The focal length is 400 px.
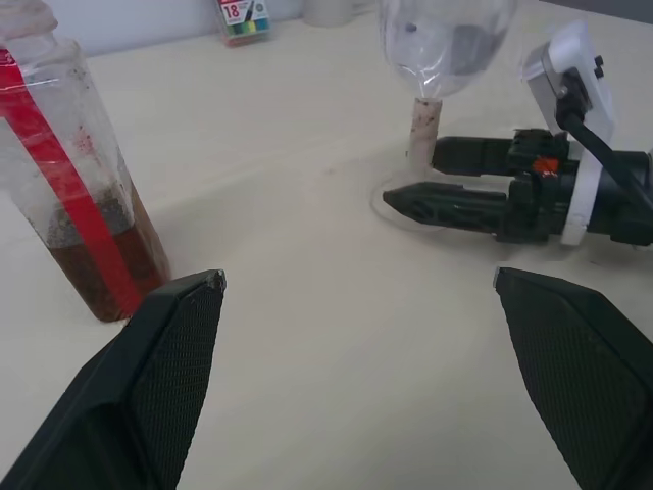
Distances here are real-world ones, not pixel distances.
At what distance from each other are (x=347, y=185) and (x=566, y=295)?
0.24 m

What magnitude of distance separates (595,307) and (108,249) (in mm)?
200

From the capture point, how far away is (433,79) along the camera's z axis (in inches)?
8.75

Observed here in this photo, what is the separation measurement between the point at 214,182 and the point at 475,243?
203mm

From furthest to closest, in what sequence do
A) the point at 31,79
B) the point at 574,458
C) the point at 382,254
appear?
the point at 382,254 > the point at 31,79 > the point at 574,458

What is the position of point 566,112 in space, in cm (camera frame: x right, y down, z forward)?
(11.4, -6.4, 18.8)

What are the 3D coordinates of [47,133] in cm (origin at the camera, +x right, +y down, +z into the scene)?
(-10.9, -4.5, 15.5)

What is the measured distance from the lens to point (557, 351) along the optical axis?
7.7 centimetres

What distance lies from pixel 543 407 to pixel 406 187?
0.18 m

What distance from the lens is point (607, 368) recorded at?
2.53 inches

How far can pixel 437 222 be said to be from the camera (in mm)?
241

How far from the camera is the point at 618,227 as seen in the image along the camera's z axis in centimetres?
20.7

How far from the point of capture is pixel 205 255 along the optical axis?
0.858ft

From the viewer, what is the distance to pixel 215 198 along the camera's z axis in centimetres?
30.6

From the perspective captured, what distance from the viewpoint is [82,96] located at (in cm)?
16.1

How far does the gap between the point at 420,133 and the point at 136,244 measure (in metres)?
0.18

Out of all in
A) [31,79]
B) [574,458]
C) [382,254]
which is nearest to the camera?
[574,458]

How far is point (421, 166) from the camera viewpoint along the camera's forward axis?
0.899 ft

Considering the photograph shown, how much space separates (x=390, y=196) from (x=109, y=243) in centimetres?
16.0

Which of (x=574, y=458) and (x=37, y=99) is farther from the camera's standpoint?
(x=37, y=99)

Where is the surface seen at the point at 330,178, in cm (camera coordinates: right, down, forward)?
(0.3, -5.5, 32.0)

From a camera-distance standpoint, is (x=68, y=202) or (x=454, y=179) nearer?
(x=68, y=202)

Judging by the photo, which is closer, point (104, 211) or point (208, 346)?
point (208, 346)
